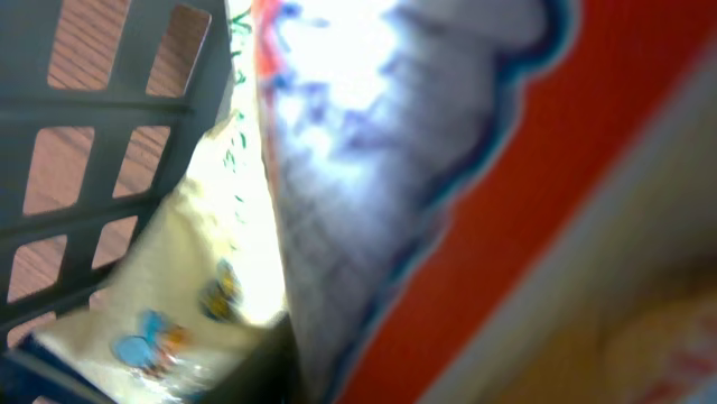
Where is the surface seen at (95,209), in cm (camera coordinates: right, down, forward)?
(-7.9, 0.2, 10.7)

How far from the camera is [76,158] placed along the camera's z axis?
0.194 meters

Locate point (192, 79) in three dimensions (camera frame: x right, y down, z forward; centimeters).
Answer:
(-5.1, -3.7, 10.9)

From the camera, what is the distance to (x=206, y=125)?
0.401 feet

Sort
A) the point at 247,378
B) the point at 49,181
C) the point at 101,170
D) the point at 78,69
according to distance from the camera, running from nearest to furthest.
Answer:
the point at 247,378
the point at 101,170
the point at 78,69
the point at 49,181

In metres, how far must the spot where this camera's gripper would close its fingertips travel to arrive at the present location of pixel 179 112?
0.085

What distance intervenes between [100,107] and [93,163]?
0.057 ft

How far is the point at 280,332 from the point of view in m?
0.080

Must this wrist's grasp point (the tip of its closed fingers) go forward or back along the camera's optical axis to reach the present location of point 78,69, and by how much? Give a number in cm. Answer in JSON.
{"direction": "forward", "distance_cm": 8.2}

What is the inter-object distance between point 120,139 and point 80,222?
0.029 m

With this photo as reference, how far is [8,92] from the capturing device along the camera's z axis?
0.234 feet

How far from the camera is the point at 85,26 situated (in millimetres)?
170

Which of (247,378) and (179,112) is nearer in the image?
(247,378)

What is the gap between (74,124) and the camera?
0.086 meters

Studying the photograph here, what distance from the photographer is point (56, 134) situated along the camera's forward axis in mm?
194

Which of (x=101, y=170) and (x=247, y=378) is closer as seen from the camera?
(x=247, y=378)

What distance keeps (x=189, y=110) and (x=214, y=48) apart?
2.1 centimetres

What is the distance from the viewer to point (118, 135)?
3.90 inches

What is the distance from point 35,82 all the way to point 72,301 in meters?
0.077

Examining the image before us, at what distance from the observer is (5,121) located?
7.4 centimetres

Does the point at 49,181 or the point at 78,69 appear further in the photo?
the point at 49,181

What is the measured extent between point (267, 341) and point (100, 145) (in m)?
0.069

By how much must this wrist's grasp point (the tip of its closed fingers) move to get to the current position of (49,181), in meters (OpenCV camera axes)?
(-0.175, -0.046, 0.108)

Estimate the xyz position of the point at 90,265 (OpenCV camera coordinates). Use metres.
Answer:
(-0.090, 0.021, 0.119)

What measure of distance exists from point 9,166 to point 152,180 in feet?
0.142

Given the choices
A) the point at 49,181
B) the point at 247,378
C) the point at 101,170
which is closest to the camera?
the point at 247,378
